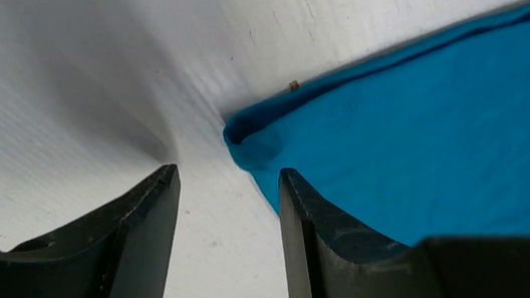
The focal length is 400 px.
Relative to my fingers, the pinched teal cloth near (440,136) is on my right.
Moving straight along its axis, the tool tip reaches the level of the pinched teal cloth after 2.7 centimetres.
